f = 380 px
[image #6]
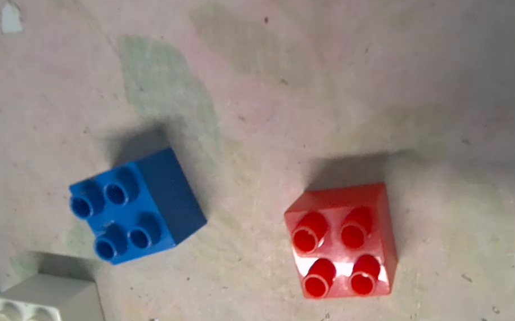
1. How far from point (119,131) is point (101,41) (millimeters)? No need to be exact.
32
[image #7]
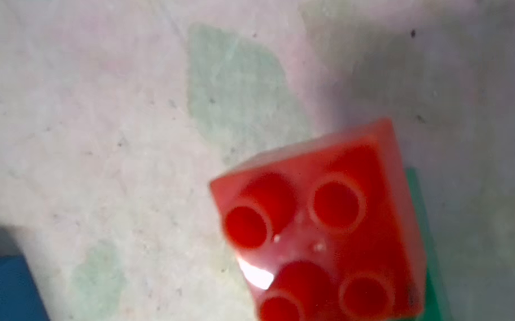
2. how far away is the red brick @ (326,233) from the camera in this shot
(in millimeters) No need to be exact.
73
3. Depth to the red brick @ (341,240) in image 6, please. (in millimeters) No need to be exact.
117
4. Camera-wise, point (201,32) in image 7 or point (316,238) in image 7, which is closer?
point (316,238) in image 7
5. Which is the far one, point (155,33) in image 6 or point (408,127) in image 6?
point (155,33) in image 6
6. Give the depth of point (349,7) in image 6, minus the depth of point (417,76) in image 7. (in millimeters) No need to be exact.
35
